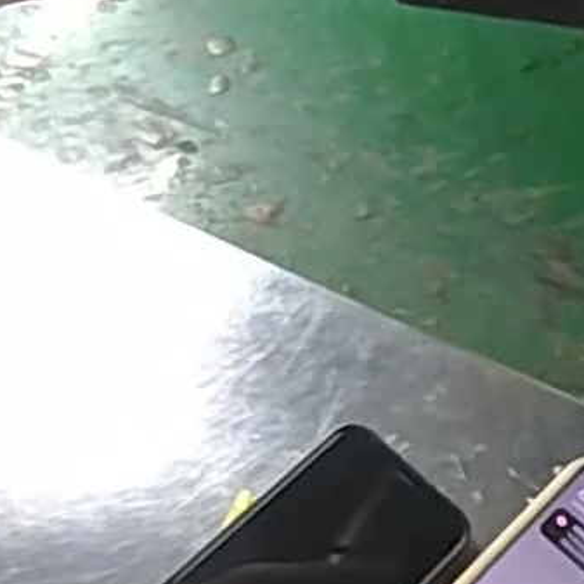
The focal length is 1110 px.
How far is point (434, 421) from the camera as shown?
1.543ft

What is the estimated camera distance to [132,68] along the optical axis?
63.5cm

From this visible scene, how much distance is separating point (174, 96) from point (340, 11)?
4.38 inches

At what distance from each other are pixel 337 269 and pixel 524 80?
16.3cm

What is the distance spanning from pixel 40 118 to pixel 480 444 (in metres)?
0.31

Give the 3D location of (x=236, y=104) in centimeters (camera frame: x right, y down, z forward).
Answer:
(-3.0, -10.3, 62.0)

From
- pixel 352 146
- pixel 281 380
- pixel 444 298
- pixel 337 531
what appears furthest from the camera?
pixel 352 146

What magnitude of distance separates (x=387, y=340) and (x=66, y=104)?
24.4cm

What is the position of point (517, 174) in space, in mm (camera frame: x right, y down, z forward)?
(119, -62, 576)

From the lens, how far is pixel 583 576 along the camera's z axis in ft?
1.36

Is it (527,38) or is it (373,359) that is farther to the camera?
(527,38)

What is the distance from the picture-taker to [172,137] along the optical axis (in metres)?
0.60

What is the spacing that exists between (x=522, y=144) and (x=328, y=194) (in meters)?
0.11

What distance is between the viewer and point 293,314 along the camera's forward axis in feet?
1.67

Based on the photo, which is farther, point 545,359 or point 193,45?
point 193,45

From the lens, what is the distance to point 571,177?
1.876 feet

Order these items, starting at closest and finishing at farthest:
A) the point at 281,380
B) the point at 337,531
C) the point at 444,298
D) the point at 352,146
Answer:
the point at 337,531, the point at 281,380, the point at 444,298, the point at 352,146

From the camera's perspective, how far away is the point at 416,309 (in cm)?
53.6

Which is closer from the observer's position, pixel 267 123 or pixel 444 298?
pixel 444 298

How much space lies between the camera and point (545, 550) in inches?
16.63

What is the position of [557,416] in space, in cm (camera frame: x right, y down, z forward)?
(11.4, 5.4, 46.7)

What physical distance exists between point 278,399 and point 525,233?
16.3 cm

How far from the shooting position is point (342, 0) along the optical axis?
652 millimetres
